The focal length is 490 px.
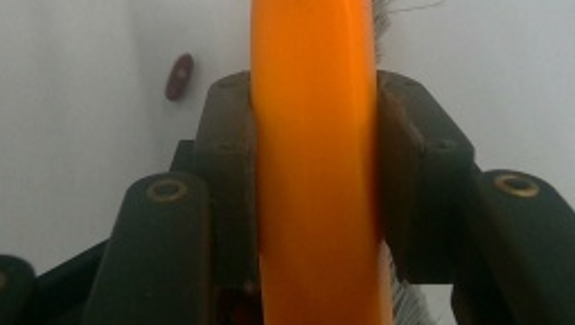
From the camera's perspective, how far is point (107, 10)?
13.8 centimetres

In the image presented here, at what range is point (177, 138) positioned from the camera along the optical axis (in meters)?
0.138

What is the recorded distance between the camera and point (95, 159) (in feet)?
0.431

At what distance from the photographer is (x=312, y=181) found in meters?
0.087

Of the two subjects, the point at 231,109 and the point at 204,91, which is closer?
the point at 231,109

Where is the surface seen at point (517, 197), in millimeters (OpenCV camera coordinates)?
(33, 5, 72)

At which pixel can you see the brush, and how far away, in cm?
[312,75], 8.5 cm

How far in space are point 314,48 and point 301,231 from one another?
0.032 metres

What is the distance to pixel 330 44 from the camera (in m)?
0.083

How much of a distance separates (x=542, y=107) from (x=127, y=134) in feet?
0.480

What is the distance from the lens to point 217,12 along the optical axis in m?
0.148

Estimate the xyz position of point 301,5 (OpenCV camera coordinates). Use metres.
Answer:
(0.002, -0.027, 0.081)

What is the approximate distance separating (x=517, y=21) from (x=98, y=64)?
152 millimetres

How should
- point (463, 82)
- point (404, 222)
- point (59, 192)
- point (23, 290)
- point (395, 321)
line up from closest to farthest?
1. point (23, 290)
2. point (404, 222)
3. point (59, 192)
4. point (395, 321)
5. point (463, 82)

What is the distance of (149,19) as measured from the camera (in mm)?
142

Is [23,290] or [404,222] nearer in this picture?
[23,290]

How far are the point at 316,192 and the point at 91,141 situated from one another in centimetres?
7.5

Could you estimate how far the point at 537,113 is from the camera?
18.0 centimetres
